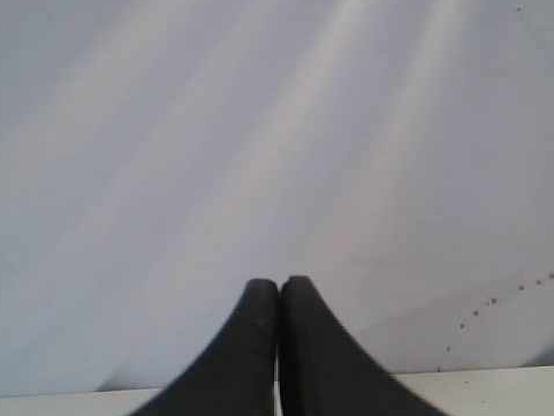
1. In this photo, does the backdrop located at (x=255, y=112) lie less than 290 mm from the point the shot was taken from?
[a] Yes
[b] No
[b] No
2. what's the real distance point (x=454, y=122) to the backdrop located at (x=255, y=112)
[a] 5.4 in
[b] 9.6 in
[b] 9.6 in
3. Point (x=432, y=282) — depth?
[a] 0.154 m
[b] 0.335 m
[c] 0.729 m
[c] 0.729 m
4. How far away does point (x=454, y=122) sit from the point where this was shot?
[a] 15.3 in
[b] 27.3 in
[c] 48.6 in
[b] 27.3 in
